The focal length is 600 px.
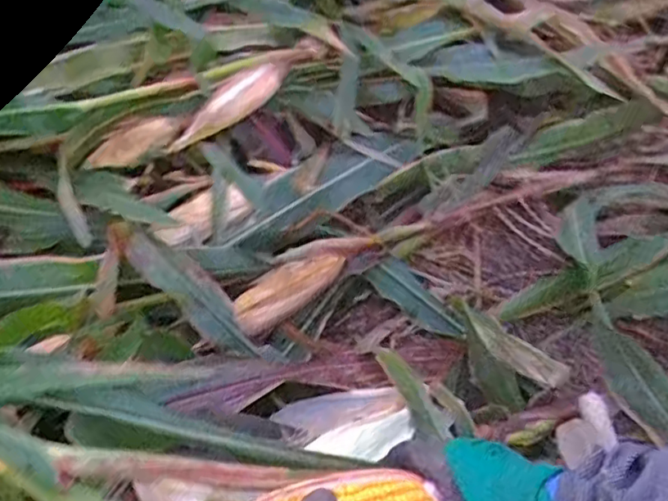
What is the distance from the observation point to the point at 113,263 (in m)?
0.705

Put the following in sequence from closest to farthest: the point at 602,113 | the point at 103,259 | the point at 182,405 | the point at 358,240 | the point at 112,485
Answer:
the point at 112,485, the point at 182,405, the point at 103,259, the point at 358,240, the point at 602,113

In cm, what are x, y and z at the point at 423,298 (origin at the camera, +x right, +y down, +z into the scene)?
(12.5, 6.7, 83.9)

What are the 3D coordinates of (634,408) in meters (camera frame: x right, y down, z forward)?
(0.348, 0.184, 0.700)

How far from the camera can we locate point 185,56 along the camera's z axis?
0.902 m

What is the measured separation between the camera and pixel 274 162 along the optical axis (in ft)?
2.950

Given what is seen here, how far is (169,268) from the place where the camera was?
71.1cm

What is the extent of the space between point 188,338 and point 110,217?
210 mm

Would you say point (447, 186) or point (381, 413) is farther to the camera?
point (447, 186)

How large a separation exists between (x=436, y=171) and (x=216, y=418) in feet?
1.561

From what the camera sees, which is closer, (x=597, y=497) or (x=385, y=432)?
(x=597, y=497)

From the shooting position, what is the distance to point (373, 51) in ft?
2.904

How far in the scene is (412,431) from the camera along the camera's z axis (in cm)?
58.9

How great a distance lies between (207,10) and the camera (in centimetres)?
106.5

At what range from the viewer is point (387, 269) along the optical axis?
831mm

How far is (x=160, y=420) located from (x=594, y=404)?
410 millimetres

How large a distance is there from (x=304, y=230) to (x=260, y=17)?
16.05 inches

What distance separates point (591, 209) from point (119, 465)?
0.752 meters

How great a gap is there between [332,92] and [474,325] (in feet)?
1.331

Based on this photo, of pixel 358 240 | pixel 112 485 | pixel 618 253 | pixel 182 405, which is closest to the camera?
pixel 112 485

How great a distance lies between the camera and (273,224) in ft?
2.748

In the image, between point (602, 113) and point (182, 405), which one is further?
point (602, 113)

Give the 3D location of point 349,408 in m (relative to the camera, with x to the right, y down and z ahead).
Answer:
(0.016, 0.171, 0.651)
